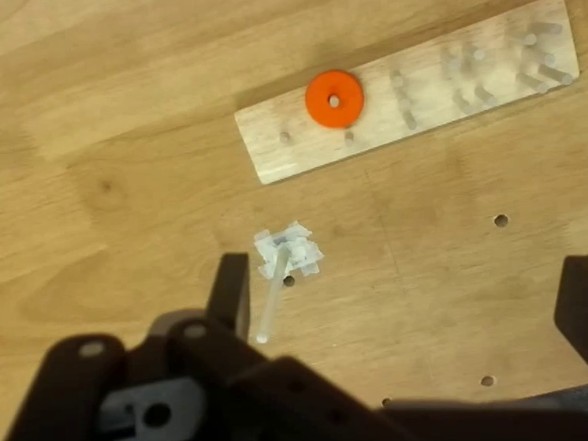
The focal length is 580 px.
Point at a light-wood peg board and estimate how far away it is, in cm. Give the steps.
Location: (435, 91)
Edge pixels: (248, 153), (571, 36)
Apparent size = sqrt((571 - 248)^2 + (153 - 36)^2) = 344 px
True size: about 21.7 cm
Depth = focal length * true size / apparent size = 580 * 21.7 / 344 = 36.6 cm
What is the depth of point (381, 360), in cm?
46.0
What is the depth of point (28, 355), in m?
0.486
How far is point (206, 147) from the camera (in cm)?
40.7
